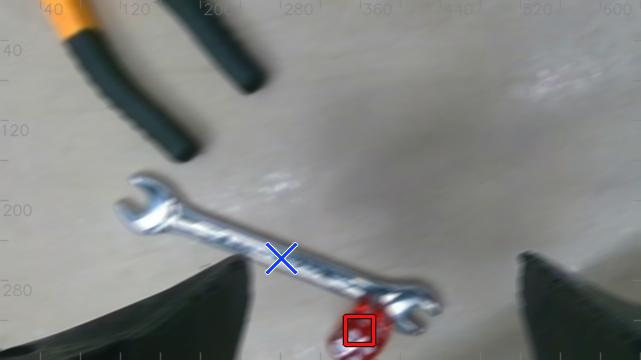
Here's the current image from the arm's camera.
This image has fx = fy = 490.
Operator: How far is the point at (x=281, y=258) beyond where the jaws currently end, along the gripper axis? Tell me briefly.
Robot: Looks like 2.9 cm.
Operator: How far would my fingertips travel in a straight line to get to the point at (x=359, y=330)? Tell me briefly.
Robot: About 4.8 cm straight-line.
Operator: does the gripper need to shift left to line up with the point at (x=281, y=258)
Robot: yes
